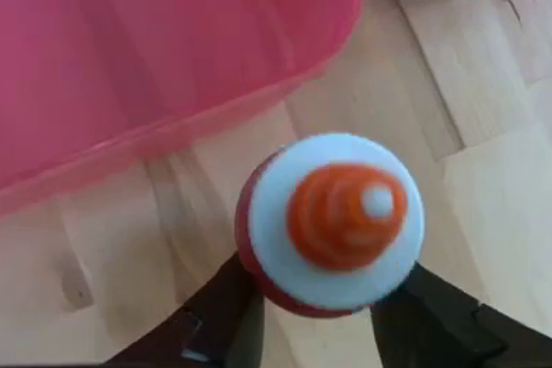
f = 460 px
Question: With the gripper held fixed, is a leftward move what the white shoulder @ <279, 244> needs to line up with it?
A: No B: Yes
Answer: A

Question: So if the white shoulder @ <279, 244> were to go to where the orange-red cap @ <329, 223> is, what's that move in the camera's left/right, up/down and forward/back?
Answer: Right 0.7cm, up 0.3cm and back 0.3cm

